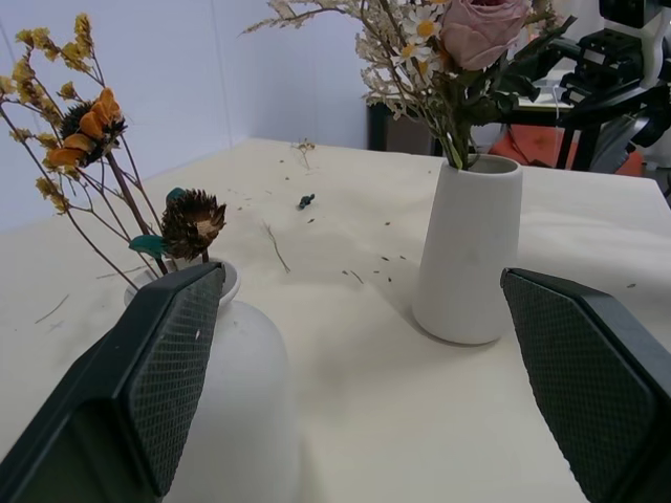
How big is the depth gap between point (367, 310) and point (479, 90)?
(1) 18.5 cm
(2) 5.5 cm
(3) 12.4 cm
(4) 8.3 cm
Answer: 3
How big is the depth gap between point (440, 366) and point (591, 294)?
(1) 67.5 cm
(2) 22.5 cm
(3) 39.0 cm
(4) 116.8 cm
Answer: 2
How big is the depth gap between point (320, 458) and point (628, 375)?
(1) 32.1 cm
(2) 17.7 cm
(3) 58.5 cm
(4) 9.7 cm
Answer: 2
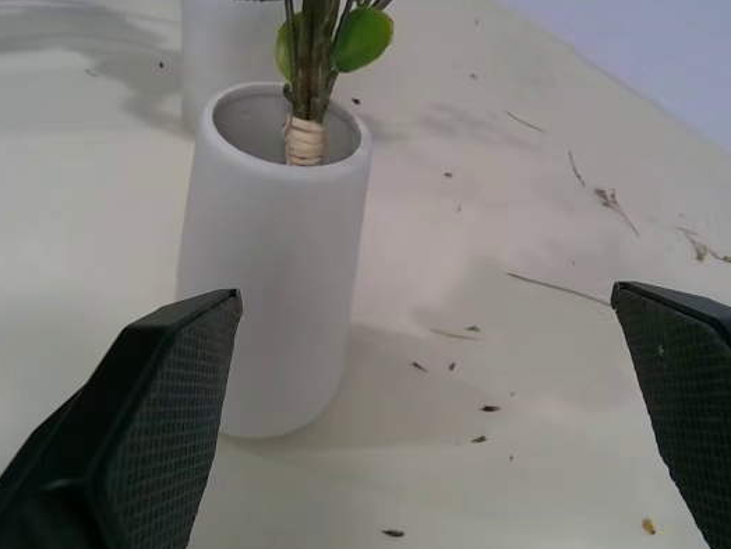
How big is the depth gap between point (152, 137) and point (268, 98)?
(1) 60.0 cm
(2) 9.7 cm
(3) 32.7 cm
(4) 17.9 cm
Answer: 4
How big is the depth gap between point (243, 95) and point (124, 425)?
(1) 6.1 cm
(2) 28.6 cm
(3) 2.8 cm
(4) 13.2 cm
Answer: 4
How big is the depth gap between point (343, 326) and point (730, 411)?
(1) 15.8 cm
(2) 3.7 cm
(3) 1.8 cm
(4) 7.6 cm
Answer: 1
